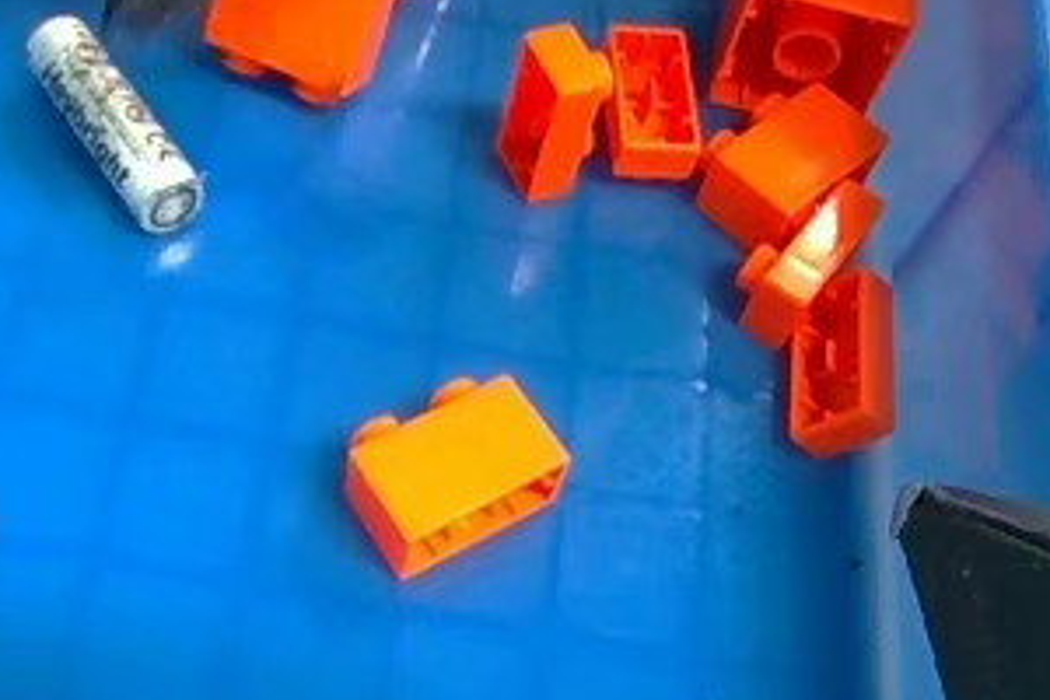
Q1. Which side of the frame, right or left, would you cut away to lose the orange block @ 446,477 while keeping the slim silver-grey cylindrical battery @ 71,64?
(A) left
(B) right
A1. (B) right

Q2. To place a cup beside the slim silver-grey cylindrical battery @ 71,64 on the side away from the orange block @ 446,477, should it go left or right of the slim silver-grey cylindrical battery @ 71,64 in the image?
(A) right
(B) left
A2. (B) left

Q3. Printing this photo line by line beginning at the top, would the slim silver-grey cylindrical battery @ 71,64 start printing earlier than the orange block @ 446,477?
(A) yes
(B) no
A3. (A) yes

